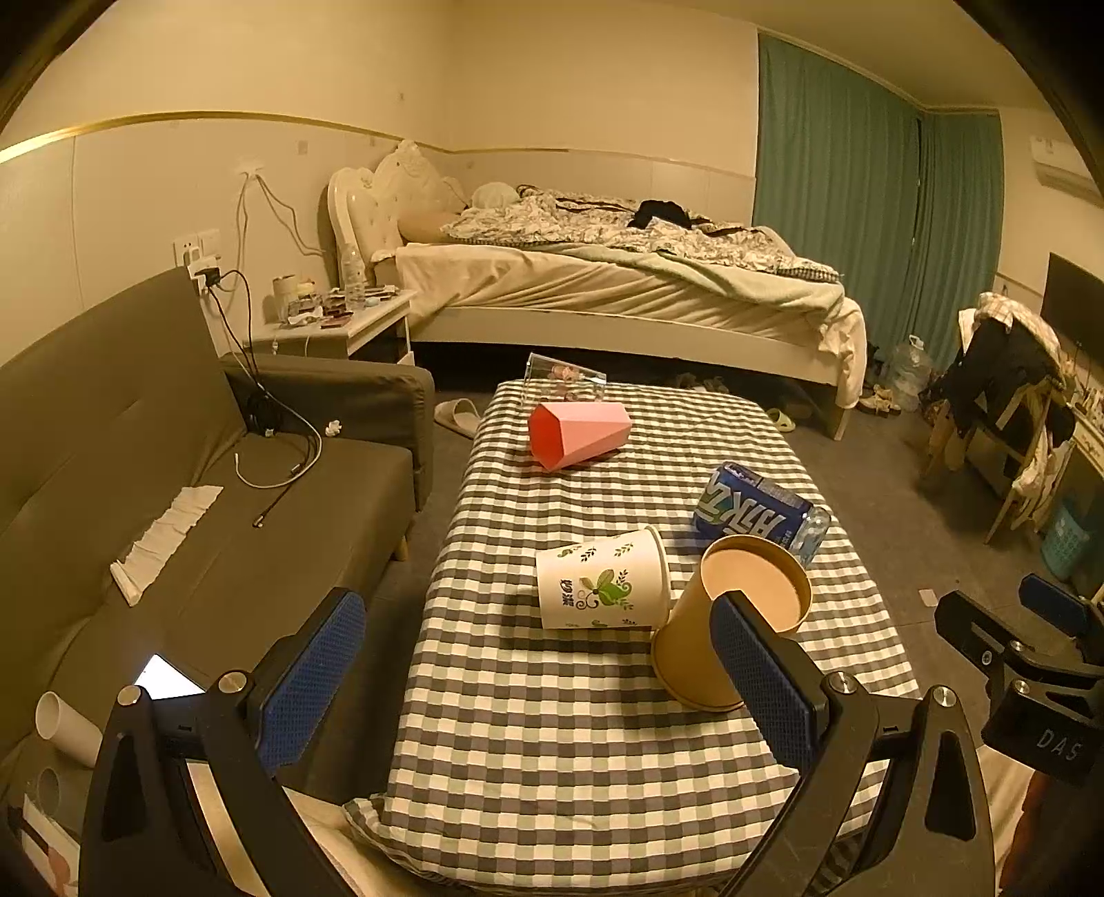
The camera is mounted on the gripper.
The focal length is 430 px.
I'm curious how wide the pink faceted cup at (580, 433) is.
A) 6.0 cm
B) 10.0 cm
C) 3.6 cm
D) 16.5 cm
A)
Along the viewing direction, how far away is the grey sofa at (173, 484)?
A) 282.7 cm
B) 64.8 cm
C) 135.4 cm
B)
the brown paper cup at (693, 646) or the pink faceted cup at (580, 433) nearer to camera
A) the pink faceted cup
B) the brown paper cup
B)
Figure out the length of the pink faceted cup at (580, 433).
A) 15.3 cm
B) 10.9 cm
B)
